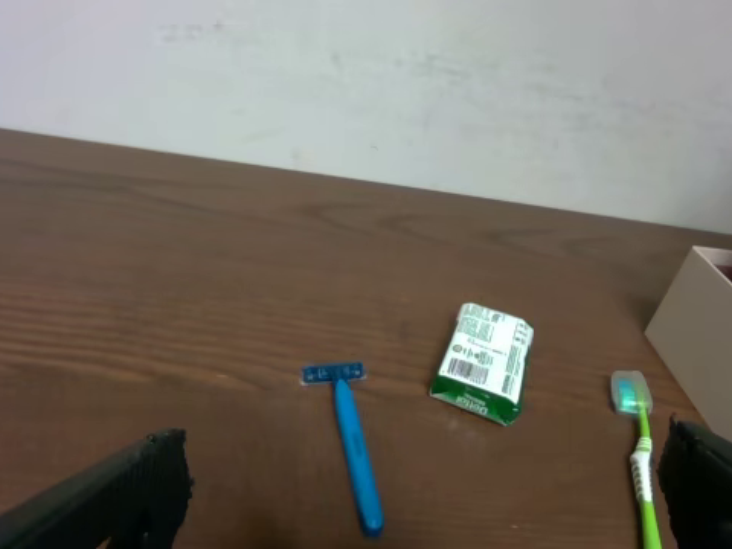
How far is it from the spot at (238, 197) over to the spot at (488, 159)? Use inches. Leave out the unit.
11
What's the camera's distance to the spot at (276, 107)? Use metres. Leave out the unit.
0.56
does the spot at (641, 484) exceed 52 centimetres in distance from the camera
nope
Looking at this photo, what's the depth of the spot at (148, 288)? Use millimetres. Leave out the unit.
383
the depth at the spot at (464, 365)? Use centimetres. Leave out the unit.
32
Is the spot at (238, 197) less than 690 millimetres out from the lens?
yep
